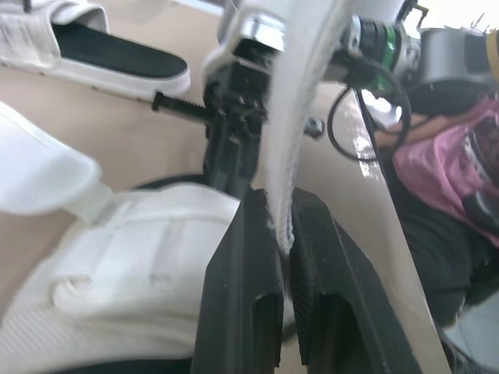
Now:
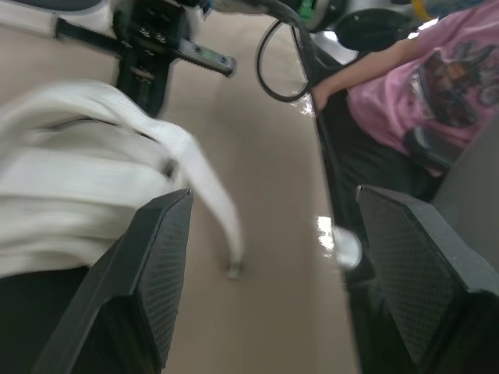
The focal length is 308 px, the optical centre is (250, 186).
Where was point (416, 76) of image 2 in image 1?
[468, 140]
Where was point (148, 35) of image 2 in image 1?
[243, 102]
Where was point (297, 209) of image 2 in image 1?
[384, 282]
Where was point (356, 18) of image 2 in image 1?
[432, 86]
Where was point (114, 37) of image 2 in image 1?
[207, 101]
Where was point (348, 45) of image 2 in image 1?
[423, 111]
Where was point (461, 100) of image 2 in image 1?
out of view
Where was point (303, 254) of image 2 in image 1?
hidden
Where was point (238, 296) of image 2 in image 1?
out of view
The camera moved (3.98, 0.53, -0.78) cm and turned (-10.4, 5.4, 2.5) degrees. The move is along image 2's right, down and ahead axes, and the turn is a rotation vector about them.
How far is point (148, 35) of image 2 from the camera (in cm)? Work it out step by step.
Same point in image 1: (243, 102)
Lens distortion: small
With the camera's turn undone = (243, 102) rotated by (10.4, -5.4, -2.5) degrees = (207, 38)
Parallax in x = 207 - 148 = 59 px
Pixels from centre = 207 - 250 = -43 px
Depth = (focal length * move right - pixels from centre * move ahead) / parallax = (308 * 3.98 - (-43) * (-0.78)) / 59 = (1225.84 - 33.54) / 59 = 1192.3 / 59 = 20.2 cm
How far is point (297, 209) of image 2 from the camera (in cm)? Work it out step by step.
Same point in image 1: (384, 282)
Lens distortion: small
With the camera's turn undone = (384, 282) rotated by (10.4, -5.4, -2.5) degrees = (349, 216)
Parallax in x = 349 - 297 = 52 px
Pixels from centre = 349 - 250 = 99 px
Depth = (focal length * move right - pixels from centre * move ahead) / parallax = (308 * 3.98 - 99 * (-0.78)) / 52 = (1225.84 - (-77.22)) / 52 = 1303.06 / 52 = 25.1 cm
